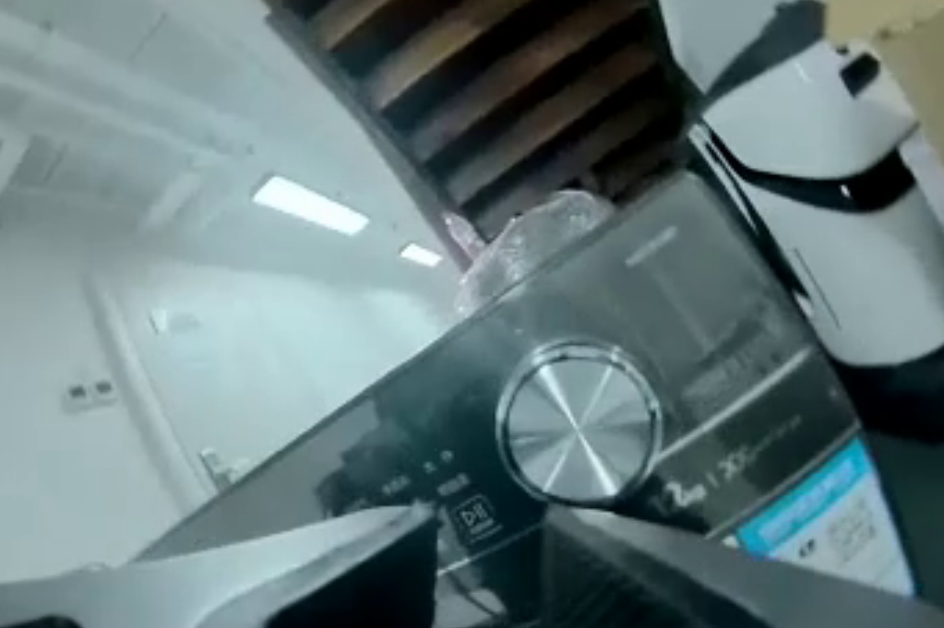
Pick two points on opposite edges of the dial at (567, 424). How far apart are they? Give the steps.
Actual size ≈ 6.4 cm
Endpoints: (496, 424), (663, 424)
Size in the image = 663 - 496 = 167 px
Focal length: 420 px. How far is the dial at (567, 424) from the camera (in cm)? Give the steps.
Distance = focal length × actual size / size in the image = 420 × 6.4 / 167 = 16.1 cm
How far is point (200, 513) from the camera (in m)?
0.230
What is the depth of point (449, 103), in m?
1.536
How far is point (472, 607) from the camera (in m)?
0.173
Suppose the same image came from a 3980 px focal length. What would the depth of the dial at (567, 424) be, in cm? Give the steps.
Distance = focal length × actual size / size in the image = 3980 × 6.4 / 167 = 152.5 cm
